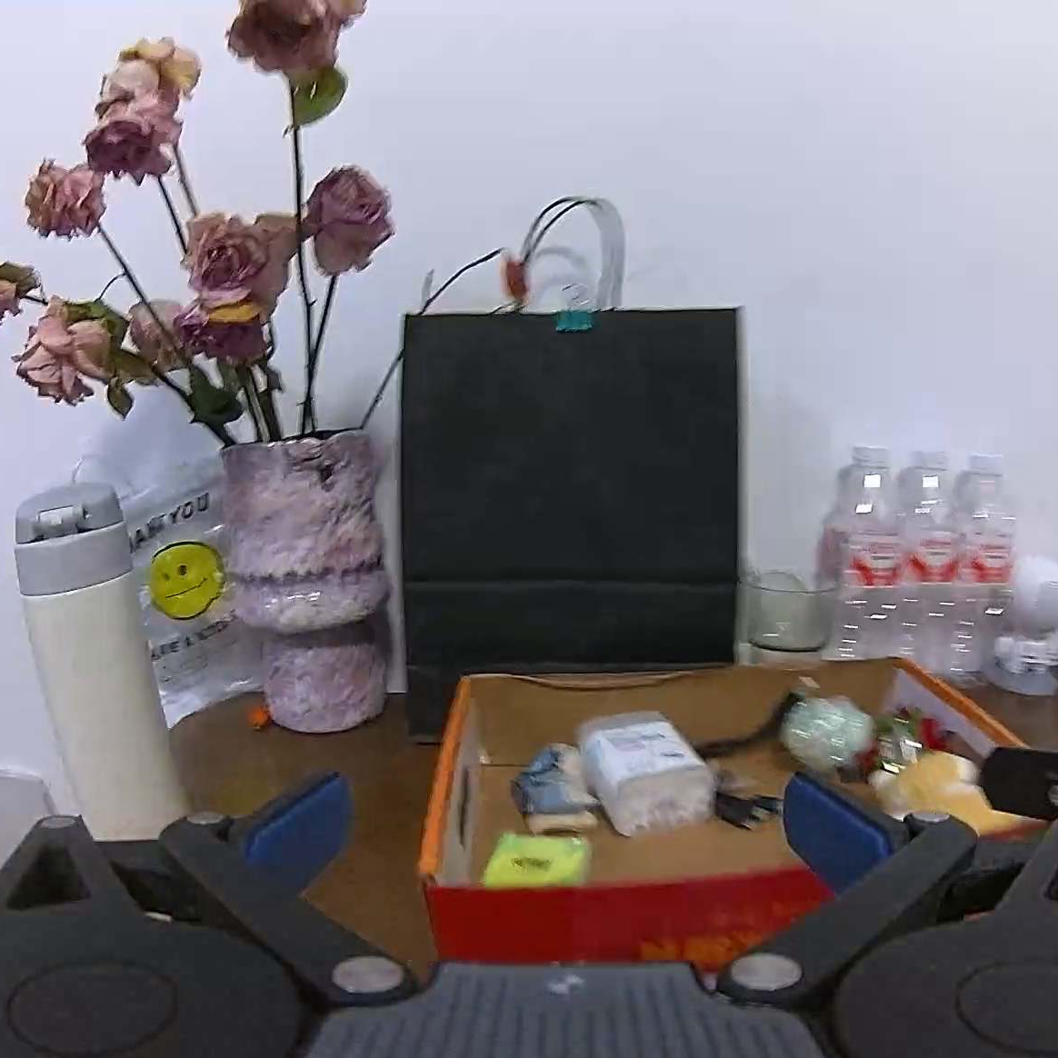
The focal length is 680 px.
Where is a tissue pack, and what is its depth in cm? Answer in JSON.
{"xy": [646, 773], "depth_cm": 38.9}
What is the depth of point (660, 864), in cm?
36.5
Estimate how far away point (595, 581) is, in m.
0.492
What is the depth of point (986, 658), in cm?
59.6
